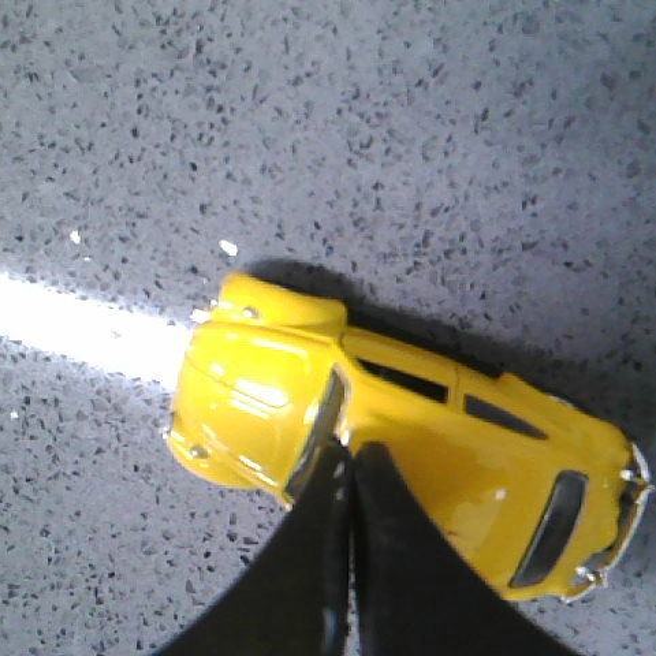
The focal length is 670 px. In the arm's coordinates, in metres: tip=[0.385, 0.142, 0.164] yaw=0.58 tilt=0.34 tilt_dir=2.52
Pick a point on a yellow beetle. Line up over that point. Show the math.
Yellow beetle: at (535, 485)
Going straight down, the gripper lands at: (380, 432)
Gap right in the image ≈ 0.032 m
Gap up in the image ≈ -0.003 m
Image right, in the arm's axes = (cos(yaw), sin(yaw)) = (cos(0.58), sin(0.58)) = (0.836, 0.548)
Image up, in the arm's axes = (-sin(yaw), cos(yaw)) = (-0.548, 0.836)
Move = gap right * image right + gap up * image up = 0.032 * (0.836, 0.548) + (-0.003) * (-0.548, 0.836) = (0.028, 0.015) m
Goal = tip + move = (0.385, 0.142) + (0.028, 0.015) = (0.413, 0.157) m
Length of the move = sqrt(0.028^2 + 0.015^2) = 0.032 m
Already lined up (within 0.02 m)? 0.032 >= 0.02, so no
